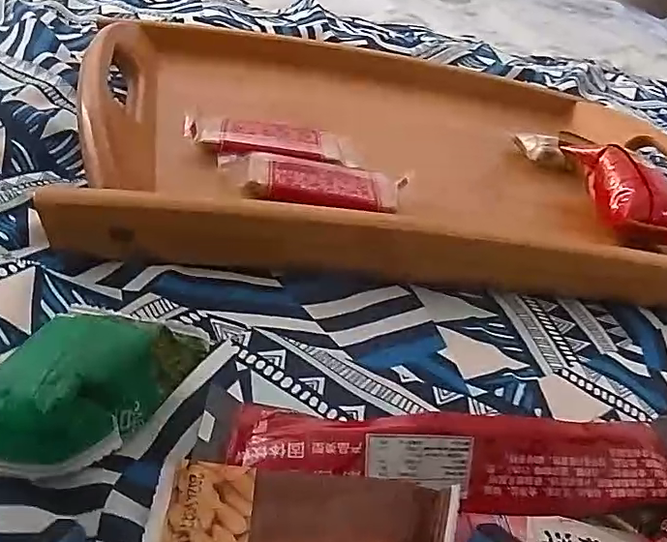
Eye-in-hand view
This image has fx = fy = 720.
From the viewpoint, the spot at (49, 271) is farther than the spot at (564, 498) by approximately 2.3 in.
From the viewpoint, the spot at (608, 364) is farther than the spot at (525, 514) by approximately 3.6 in.
From the viewpoint, the spot at (509, 258) is farther than the spot at (521, 434) by approximately 3.9 in.
The spot at (564, 498) lies at a distance from the spot at (525, 514) of about 0.5 in.
The photo places the spot at (577, 397) at a depth of 9.6 in.
distance from the spot at (49, 271) to the spot at (608, 364) is roughly 8.3 in
